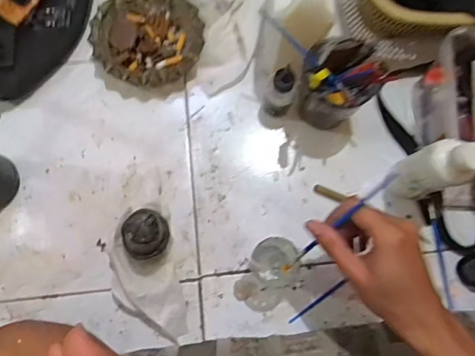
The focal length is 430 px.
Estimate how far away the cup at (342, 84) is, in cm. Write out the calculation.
Opposite edges: (334, 37), (334, 128)
Physical span: about 11.0 cm
Apparent span = 128 - 37 = 91 px
Depth = focal length * physical span / apparent span = 430 * 11.0 / 91 = 52.0 cm
